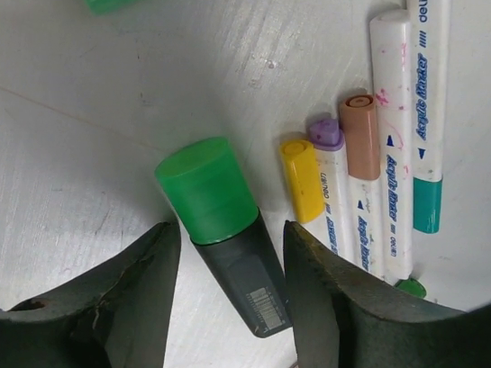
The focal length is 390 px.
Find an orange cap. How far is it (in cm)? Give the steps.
Pixel: (359, 107)
Endpoints: (345, 139), (377, 136)
Span in pixels = sqrt((377 - 345)**2 + (139 - 136)**2) = 32 px
True span ~ 1.1 cm
Depth = focal length * true span / span in pixels = 390 * 1.1 / 32 = 13.4 cm
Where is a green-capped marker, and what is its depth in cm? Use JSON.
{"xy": [200, 176], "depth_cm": 12.3}
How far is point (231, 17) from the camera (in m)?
0.114
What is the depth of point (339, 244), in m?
0.165
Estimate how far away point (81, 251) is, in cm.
14.6
